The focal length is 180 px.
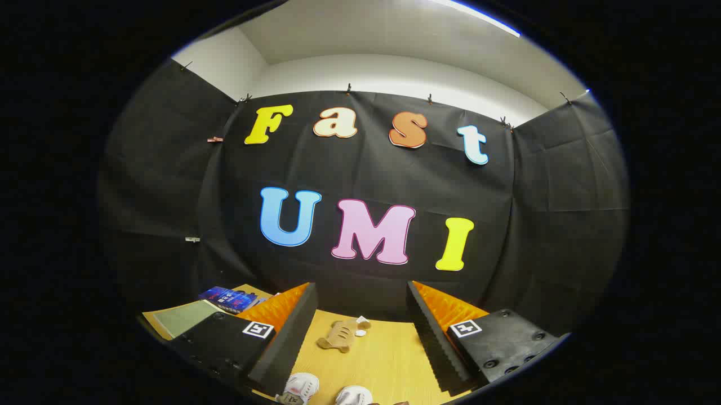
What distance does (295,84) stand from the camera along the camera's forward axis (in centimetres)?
100.6

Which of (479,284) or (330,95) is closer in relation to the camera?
(479,284)

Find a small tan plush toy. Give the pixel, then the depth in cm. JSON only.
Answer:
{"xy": [339, 335], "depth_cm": 49.0}

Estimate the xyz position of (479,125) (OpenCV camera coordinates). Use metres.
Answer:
(0.695, -0.591, 0.863)

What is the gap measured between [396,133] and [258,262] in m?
1.079

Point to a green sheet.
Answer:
(183,318)

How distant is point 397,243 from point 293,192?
574 millimetres

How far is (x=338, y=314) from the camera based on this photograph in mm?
714

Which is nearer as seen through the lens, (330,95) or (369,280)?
(369,280)

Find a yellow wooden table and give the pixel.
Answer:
(388, 360)

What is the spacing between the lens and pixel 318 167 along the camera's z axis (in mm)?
865

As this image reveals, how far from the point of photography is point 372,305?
78.6cm

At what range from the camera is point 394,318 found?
76.9 centimetres

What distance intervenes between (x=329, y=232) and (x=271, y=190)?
0.395 m

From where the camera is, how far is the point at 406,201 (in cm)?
83.3

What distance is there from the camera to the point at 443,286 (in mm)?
790

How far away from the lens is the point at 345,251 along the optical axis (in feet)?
2.690

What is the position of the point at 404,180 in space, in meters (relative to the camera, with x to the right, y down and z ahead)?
(0.183, -0.159, 0.842)

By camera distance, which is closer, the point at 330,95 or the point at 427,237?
the point at 427,237

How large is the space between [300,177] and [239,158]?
491 millimetres
